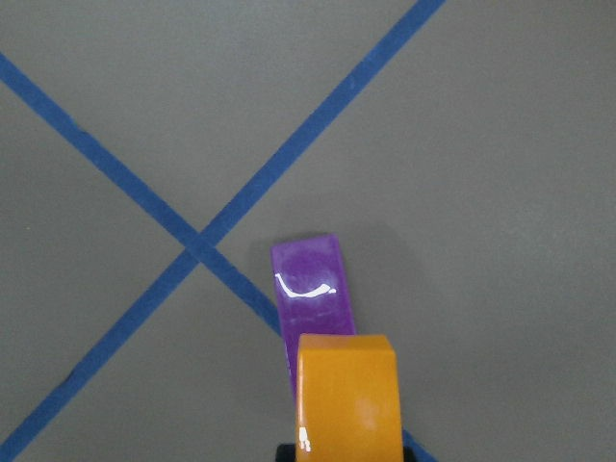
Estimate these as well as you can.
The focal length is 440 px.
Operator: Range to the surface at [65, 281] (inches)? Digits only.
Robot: 8.7
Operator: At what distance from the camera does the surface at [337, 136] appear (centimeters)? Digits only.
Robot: 21.7
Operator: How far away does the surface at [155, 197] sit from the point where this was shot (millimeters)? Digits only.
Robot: 219
